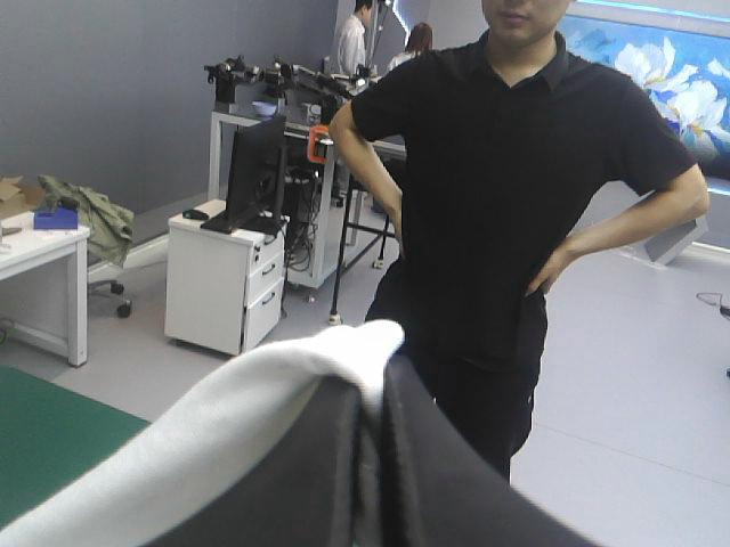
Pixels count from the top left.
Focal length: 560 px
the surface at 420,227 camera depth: 121.5 cm
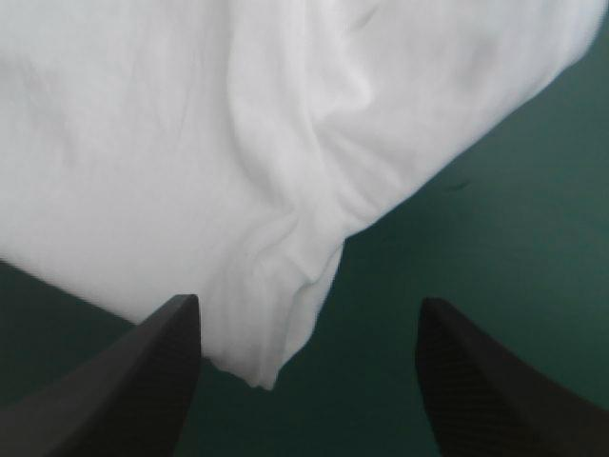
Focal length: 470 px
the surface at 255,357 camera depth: 18.9 cm
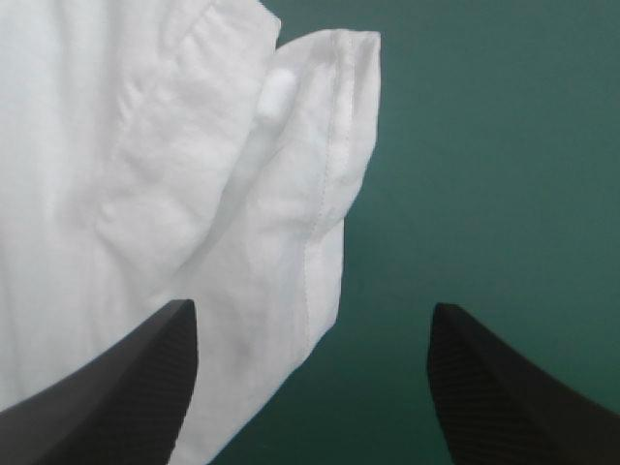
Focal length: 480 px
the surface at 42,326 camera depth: 17.3 cm
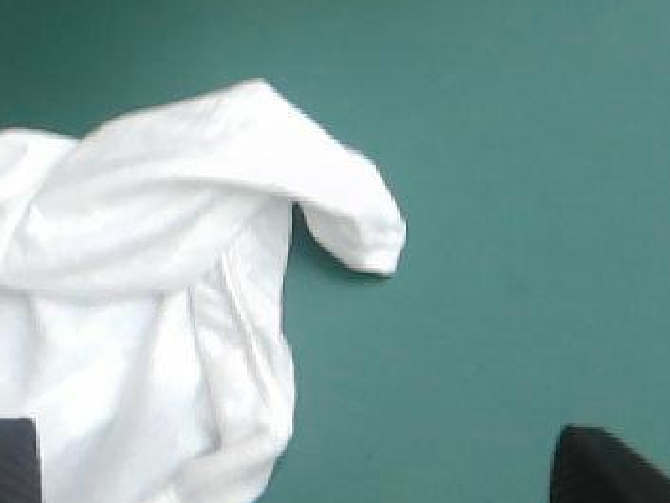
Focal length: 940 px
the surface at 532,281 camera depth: 42.3 cm
